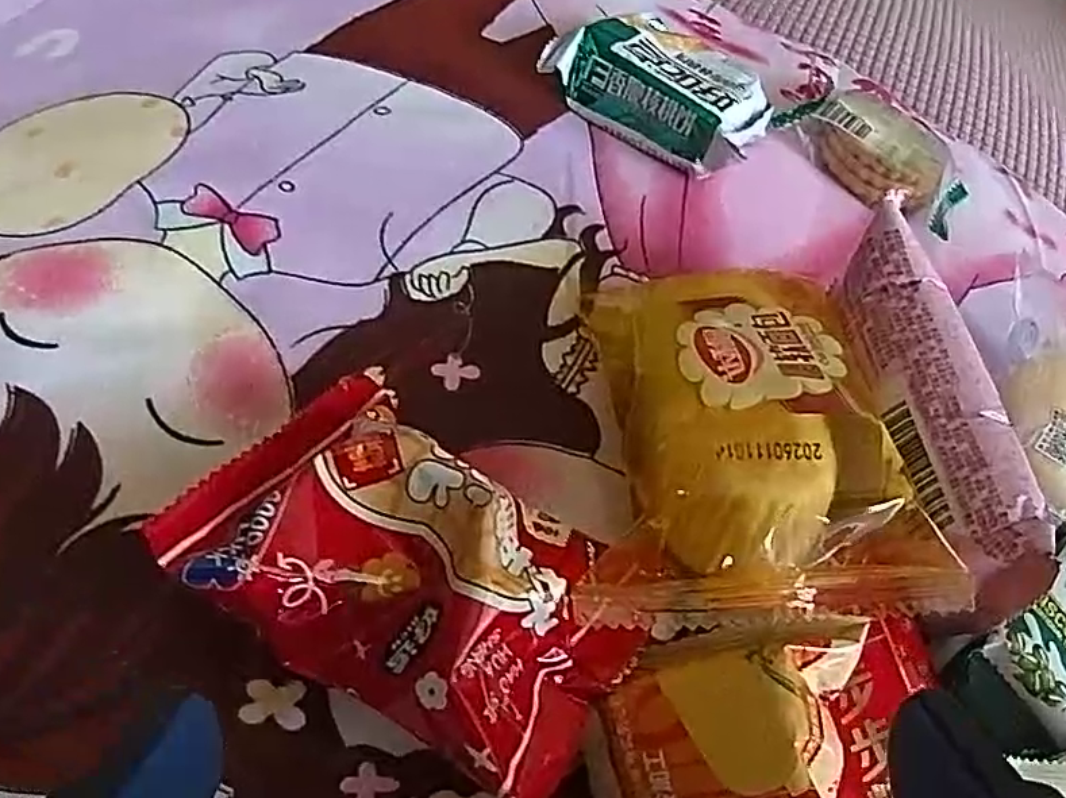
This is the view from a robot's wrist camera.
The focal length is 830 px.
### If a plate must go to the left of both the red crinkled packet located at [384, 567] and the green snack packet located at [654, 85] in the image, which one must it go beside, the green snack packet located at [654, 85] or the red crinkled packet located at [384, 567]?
the red crinkled packet

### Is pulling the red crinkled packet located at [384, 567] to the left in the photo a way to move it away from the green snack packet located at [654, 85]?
yes

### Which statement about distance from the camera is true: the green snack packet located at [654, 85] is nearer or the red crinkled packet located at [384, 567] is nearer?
the red crinkled packet is nearer

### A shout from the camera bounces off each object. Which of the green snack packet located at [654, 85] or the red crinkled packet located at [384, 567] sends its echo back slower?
the green snack packet

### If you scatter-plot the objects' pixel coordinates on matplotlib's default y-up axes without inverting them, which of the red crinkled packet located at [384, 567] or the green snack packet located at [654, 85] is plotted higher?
the red crinkled packet

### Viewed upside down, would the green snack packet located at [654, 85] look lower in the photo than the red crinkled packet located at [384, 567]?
yes

